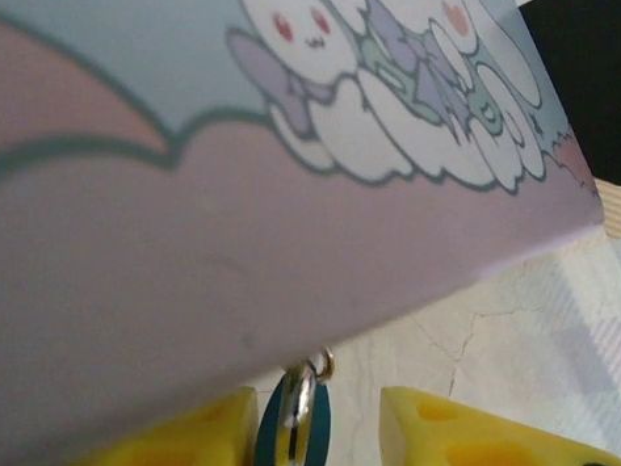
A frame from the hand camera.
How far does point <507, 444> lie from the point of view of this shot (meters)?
0.070 meters
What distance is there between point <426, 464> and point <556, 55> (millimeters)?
114 millimeters
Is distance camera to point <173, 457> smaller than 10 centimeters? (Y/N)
Y
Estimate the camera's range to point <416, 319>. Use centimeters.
18.6 centimeters
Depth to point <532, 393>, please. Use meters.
0.241 meters
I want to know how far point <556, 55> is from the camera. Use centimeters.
13.4 centimeters
